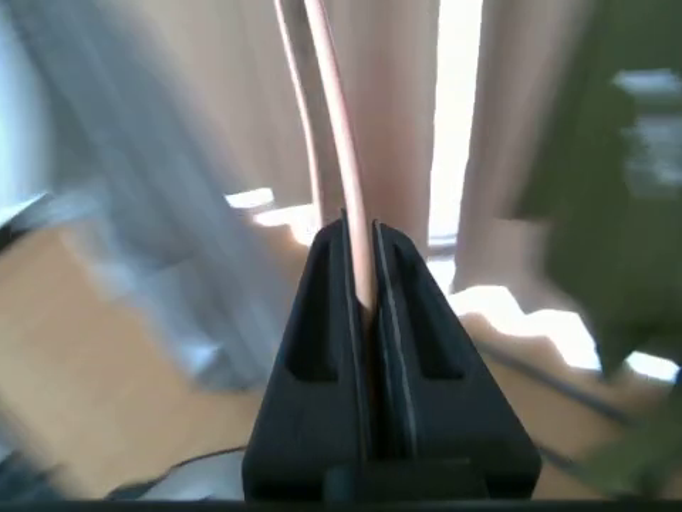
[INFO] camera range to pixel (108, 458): 107.3 cm
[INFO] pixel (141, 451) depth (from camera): 106.9 cm
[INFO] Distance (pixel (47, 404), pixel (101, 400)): 15.9 cm
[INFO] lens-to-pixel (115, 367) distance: 121.7 cm
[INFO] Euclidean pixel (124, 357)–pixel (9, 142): 85.2 cm
